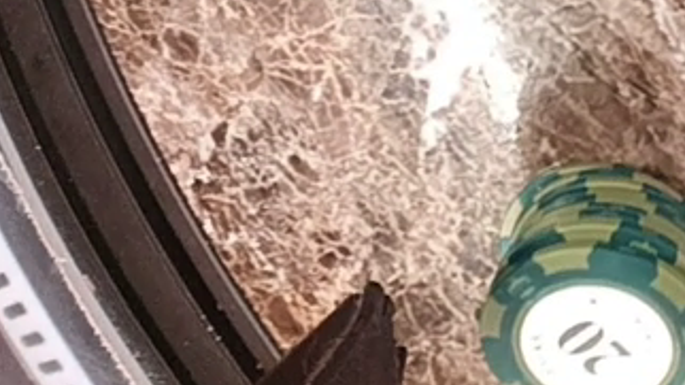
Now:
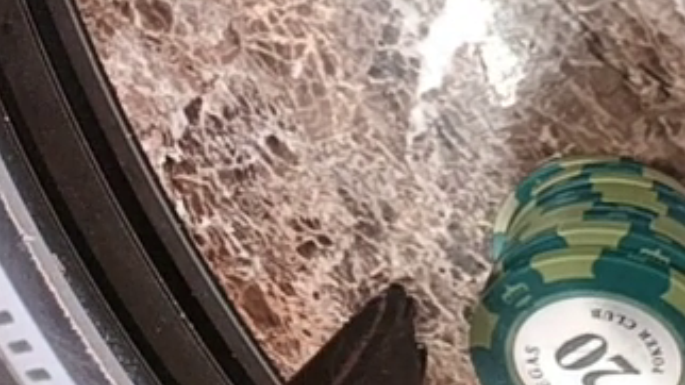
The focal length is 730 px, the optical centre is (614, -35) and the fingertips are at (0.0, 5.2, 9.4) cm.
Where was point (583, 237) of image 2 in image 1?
[579, 232]
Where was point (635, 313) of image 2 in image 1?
[627, 300]
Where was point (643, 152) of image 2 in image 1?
[634, 158]
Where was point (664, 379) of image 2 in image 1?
[657, 362]
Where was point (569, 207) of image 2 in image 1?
[566, 208]
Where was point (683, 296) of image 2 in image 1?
[670, 284]
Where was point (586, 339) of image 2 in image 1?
[585, 326]
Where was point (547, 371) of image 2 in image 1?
[551, 357]
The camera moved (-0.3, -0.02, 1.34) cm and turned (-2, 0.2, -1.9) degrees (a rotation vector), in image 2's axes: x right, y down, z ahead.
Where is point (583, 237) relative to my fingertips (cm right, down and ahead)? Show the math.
Same point in image 1: (579, 232)
Lens distortion: small
Corrected for the turn = (579, 232) rotated by (2, -0.2, 1.9) degrees = (569, 202)
Disparity in y = 202 - 237 = -35 px
Pixels from centre = 202 - (-35) = 237 px
Depth = (focal length × move down - pixels from centre × move ahead) / disparity = (730 × (-0.02) - 237 × 1.34) / (-35) = (-14.6 - 317.58) / (-35) = -332.18 / (-35) = 9.5 cm
Right of the camera ≈ -0.4 cm
Down from the camera ≈ 3.7 cm
From the fingertips = (right, down, depth) - fingertips = (-0.4, 3.7, 9.5) - (0.0, 5.2, 9.4) = (-0.4, -1.5, 0.1) cm
Between the fingers? maybe
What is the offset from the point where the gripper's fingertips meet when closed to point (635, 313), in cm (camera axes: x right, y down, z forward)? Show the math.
Same point in image 1: (627, 300)
Lens distortion: large, but it has little effect on this depth
Corrected for the turn = (627, 300) rotated by (2, -0.2, 1.9) degrees = (614, 270)
Disparity in y = 270 - 313 = -43 px
Pixels from centre = 270 - (-35) = 305 px
Depth = (focal length × move down - pixels from centre × move ahead) / disparity = (730 × (-0.02) - 305 × 1.34) / (-43) = (-14.6 - 408.7) / (-43) = -423.3 / (-43) = 9.8 cm
Right of the camera ≈ 0.3 cm
Down from the camera ≈ 5.1 cm
From the fingertips = (right, down, depth) - fingertips = (0.3, 5.1, 9.8) - (0.0, 5.2, 9.4) = (0.3, -0.1, 0.4) cm
Between the fingers? yes
